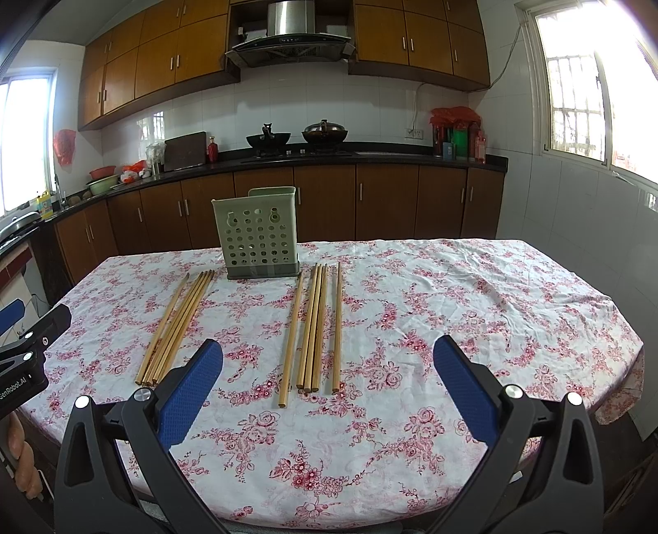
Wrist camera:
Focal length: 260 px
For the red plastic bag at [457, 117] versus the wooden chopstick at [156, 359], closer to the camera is the wooden chopstick.
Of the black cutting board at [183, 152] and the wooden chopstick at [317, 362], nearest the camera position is the wooden chopstick.
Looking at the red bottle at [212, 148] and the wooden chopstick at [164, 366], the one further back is the red bottle.
